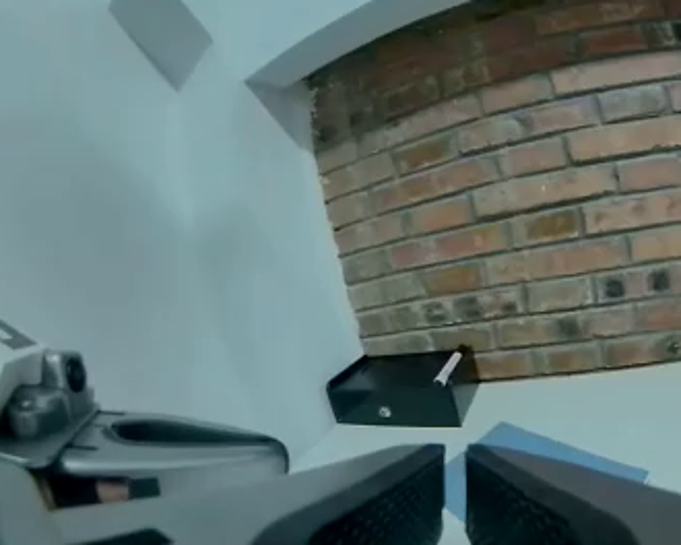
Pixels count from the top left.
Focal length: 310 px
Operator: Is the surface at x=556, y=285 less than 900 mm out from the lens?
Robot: yes
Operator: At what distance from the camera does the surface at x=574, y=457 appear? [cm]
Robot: That's 24.9 cm.
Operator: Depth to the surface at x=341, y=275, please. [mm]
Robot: It's 676 mm away.
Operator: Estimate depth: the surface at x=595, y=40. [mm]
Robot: The surface at x=595, y=40 sits about 329 mm away.
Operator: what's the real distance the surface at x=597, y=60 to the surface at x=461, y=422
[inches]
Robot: It comes to 24.6 in.
